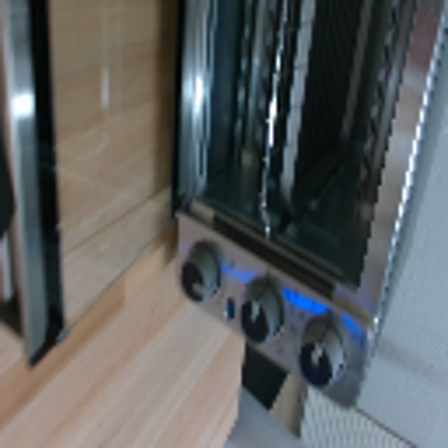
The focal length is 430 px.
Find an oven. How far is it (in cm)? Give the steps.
Pixel: (302, 124)
Opposite edges: (172, 192), (403, 203)
Size in pixels = √((403 - 172)² + (203 - 192)²) = 231 px
Physical size ≈ 20.4 cm
Depth = focal length · physical size / size in pixels = 430 · 20.4 / 231 = 38.0 cm
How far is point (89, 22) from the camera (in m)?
0.279
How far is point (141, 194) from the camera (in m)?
0.382
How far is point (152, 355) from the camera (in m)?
0.472
